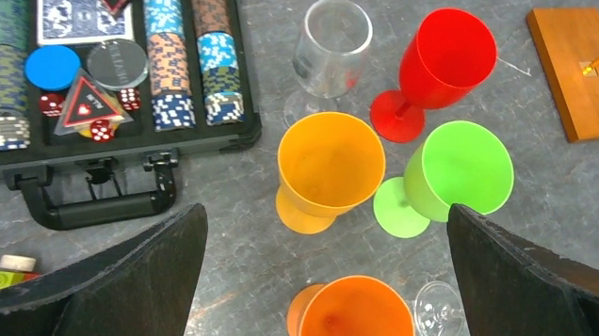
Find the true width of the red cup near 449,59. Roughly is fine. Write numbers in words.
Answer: sixty-eight millimetres
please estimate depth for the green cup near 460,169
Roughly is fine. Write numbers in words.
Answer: four hundred seven millimetres
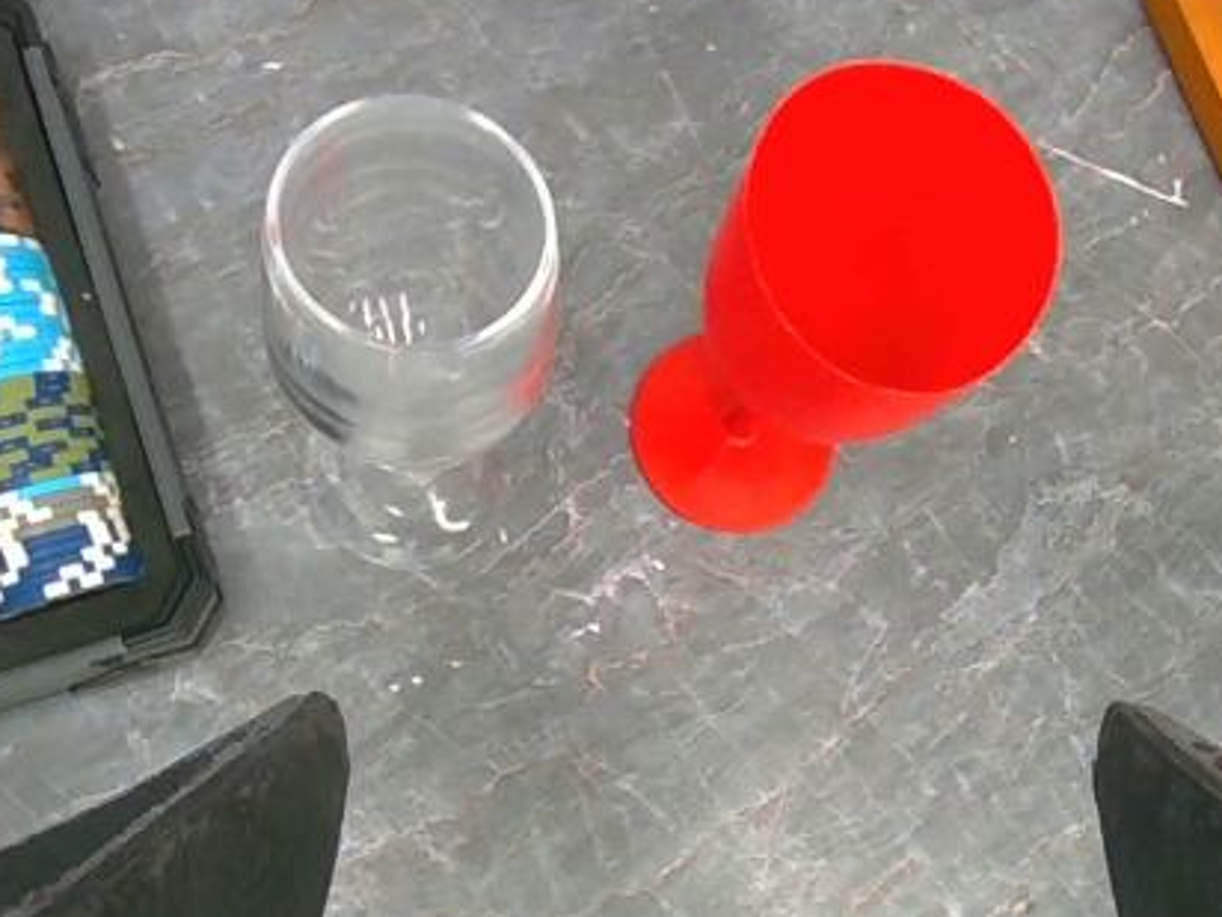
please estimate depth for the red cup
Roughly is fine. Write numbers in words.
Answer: three hundred sixty-six millimetres
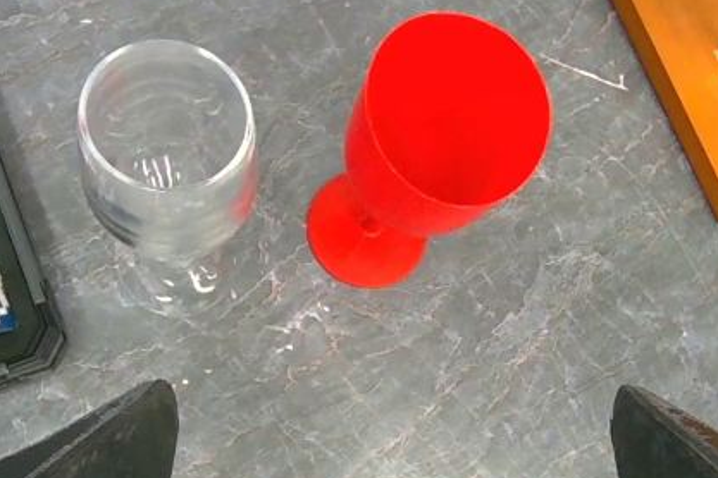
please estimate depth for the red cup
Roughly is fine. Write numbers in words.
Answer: three hundred fifty-four millimetres
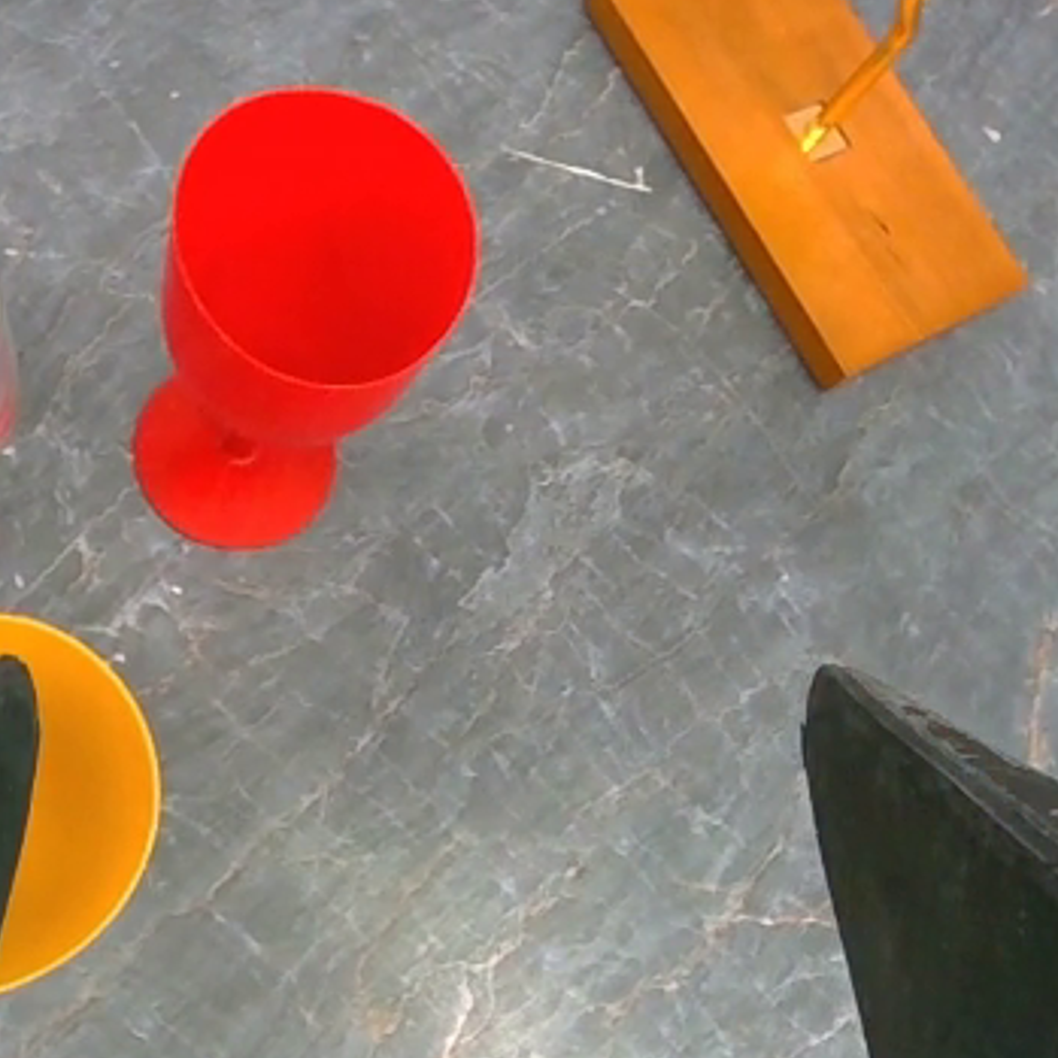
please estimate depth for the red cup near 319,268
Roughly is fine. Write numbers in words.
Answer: three hundred ninety-five millimetres
